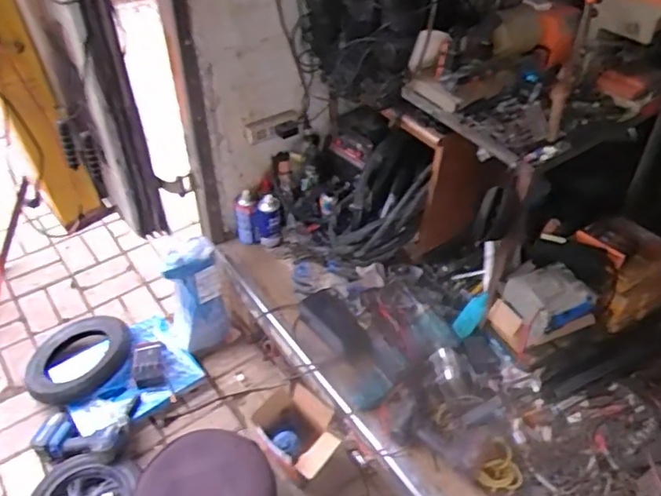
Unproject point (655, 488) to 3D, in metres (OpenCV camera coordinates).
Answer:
(0.649, 0.480, 1.124)

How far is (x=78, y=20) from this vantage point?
4.235ft

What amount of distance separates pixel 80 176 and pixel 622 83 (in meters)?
1.445

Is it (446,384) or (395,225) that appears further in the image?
(395,225)

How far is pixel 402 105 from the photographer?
1.366 metres

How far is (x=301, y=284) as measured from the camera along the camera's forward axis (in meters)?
1.595

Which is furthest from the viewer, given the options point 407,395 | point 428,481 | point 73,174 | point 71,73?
point 73,174

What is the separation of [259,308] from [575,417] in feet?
2.691

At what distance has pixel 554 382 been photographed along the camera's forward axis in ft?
4.341

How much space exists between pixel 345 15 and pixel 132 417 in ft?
3.938

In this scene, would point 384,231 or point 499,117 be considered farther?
point 384,231

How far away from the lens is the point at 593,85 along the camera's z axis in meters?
1.324

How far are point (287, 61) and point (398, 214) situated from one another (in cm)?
49.1

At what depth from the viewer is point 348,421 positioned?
1.311 meters

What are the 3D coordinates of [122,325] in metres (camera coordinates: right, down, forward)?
(-0.648, 0.240, 1.752)

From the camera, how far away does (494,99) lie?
1.287 meters

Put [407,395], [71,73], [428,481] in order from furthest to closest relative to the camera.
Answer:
[71,73]
[407,395]
[428,481]

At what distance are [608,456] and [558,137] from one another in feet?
2.247

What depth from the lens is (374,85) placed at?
1.353 meters

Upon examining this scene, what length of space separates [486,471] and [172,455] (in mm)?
721

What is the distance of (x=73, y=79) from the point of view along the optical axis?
1450mm

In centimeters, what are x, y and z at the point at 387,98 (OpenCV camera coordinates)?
(13.8, -36.3, 136.6)

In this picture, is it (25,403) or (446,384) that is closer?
(446,384)
